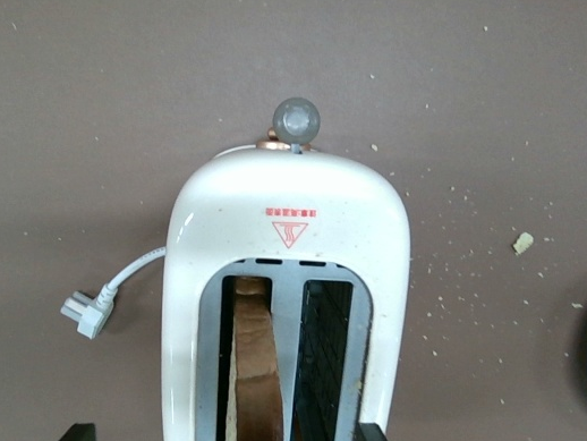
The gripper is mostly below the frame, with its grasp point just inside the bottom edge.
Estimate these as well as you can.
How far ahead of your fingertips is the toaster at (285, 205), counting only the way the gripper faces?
52 millimetres
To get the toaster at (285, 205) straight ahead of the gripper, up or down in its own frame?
up
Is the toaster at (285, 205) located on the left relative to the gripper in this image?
no
